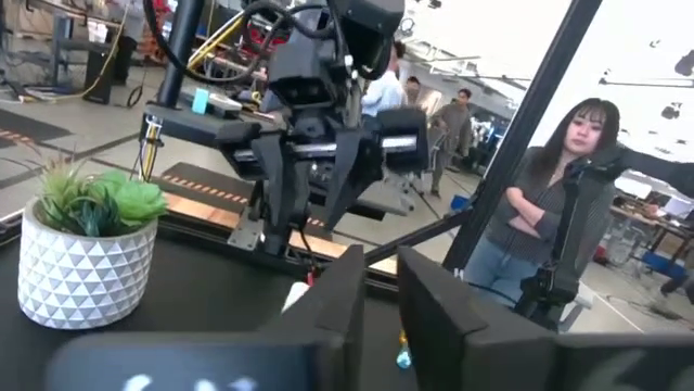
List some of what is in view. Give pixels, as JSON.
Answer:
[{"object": "person", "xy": [553, 206]}]

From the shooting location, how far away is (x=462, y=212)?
0.673 meters

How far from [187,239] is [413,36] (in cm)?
410.7

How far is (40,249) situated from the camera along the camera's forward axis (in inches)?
14.36

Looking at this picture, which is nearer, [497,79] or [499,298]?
[499,298]

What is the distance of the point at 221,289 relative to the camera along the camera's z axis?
55.9cm

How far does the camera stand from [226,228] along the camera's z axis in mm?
706

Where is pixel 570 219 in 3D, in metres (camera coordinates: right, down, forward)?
(0.435, 0.041, 0.687)

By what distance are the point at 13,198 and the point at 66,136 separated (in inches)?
43.41

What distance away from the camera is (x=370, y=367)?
51.7 centimetres

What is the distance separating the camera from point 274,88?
11.00 inches

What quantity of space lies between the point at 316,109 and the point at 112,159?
2.982m

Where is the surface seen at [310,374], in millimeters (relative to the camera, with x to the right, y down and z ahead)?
(-4, 18, 36)

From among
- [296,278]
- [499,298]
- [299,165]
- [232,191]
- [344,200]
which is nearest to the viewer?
[344,200]

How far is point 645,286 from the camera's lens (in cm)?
413.0

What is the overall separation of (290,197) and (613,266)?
5162 mm

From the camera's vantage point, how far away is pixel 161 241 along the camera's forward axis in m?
0.617

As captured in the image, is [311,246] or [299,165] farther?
[311,246]
